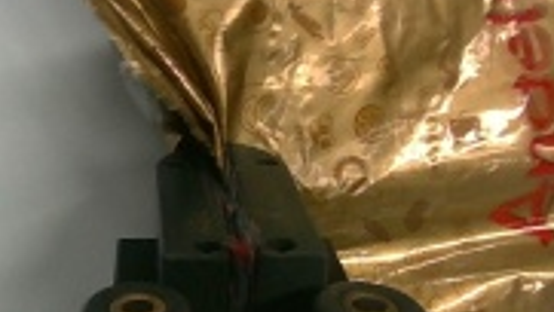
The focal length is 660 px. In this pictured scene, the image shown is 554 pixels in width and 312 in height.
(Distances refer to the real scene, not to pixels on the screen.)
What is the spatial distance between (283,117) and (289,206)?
16 millimetres

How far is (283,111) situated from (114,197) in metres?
0.040

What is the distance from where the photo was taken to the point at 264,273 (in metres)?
0.077

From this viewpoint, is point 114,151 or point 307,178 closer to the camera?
point 307,178

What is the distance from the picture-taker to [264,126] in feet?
0.312

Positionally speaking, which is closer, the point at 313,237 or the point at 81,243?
the point at 313,237

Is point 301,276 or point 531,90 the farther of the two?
point 531,90

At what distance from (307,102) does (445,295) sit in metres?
0.033

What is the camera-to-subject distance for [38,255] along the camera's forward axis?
0.109 meters

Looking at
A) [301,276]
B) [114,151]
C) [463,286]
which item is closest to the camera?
[301,276]

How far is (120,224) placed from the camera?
11.6cm

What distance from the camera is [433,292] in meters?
0.097

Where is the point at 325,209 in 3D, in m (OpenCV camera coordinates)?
(0.006, 0.008, 0.097)

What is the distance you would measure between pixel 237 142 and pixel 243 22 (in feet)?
0.054

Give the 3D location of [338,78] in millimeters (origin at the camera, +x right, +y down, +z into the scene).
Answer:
(8, -11, 98)

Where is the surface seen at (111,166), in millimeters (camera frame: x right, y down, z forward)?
(-31, 2, 121)

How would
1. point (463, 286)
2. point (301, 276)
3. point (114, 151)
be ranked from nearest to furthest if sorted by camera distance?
point (301, 276), point (463, 286), point (114, 151)

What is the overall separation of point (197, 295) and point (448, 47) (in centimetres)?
5.4

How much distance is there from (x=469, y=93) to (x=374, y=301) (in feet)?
0.136

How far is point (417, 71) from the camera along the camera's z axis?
0.102 metres

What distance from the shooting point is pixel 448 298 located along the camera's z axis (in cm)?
9.7

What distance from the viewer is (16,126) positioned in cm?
11.9

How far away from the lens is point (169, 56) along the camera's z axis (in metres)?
0.090
